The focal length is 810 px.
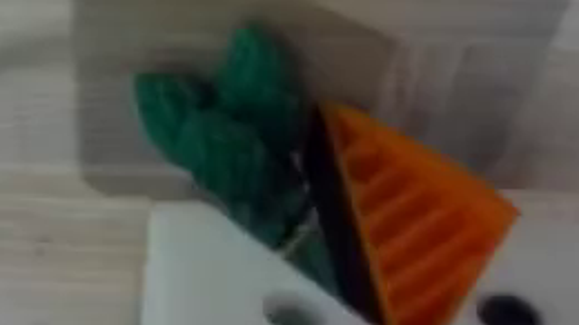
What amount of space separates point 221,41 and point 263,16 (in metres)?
0.011

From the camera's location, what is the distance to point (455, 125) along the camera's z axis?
0.212m

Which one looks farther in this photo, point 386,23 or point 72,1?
point 386,23

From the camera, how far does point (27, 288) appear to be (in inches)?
8.62

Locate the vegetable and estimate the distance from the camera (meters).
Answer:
(226,132), 0.184 meters

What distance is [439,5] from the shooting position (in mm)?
189

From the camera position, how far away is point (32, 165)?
0.194 m

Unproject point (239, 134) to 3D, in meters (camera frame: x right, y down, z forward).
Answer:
(-0.011, -0.006, 0.185)

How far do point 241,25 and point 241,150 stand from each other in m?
0.028

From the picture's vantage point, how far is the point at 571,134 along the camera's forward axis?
0.221m

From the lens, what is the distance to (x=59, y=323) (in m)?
0.230

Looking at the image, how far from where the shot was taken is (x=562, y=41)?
0.663 feet

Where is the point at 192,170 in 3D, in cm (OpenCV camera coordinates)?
(-2.2, 0.2, 18.4)

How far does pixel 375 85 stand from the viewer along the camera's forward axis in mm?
199

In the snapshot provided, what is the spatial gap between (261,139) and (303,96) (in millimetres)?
15

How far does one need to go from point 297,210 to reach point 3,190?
0.240ft
